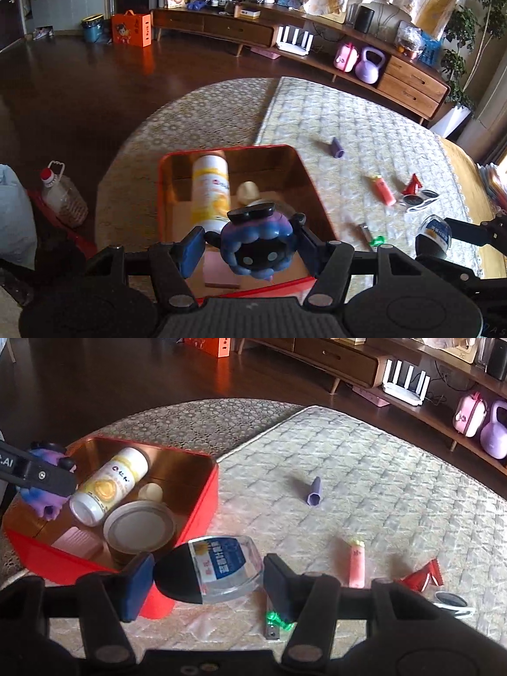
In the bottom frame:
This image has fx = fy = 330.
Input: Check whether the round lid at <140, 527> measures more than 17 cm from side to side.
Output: nope
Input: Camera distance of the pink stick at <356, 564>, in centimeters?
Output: about 31.6 cm
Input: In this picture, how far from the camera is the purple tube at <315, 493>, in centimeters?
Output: about 39.3 cm
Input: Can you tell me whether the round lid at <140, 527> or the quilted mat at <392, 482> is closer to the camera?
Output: the round lid
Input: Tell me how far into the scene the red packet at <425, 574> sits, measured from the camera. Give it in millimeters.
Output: about 291 mm
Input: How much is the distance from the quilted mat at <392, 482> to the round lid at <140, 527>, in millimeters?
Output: about 371 mm
